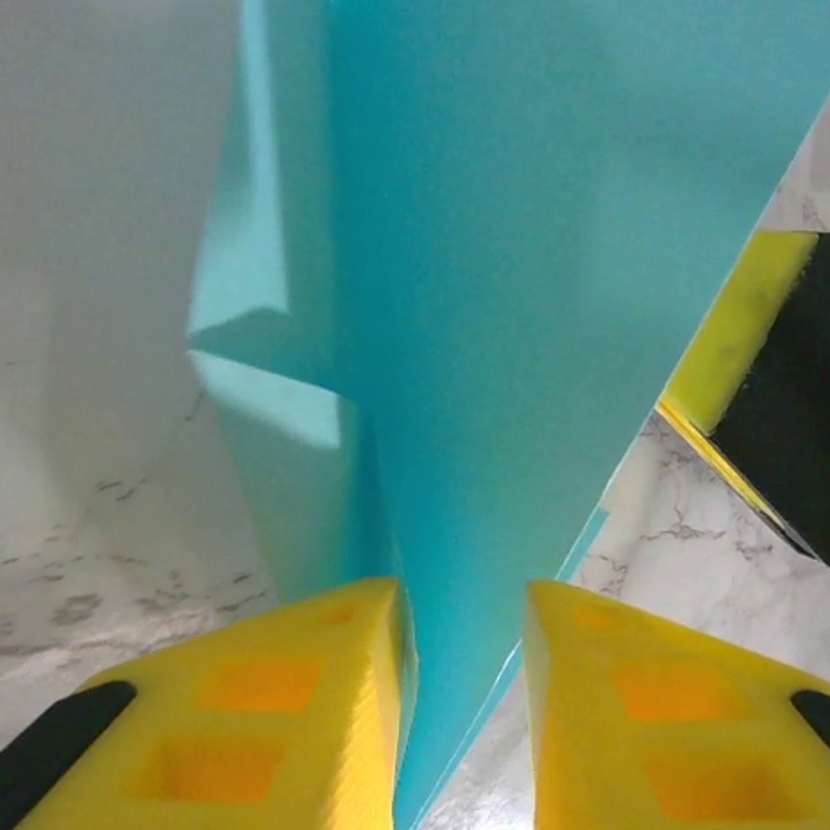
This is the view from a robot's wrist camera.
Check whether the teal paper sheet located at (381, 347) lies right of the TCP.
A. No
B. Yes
A.
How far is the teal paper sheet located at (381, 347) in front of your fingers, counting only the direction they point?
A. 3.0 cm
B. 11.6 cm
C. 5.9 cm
A.
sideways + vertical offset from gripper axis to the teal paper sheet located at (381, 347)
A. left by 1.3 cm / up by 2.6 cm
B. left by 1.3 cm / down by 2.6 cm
A.
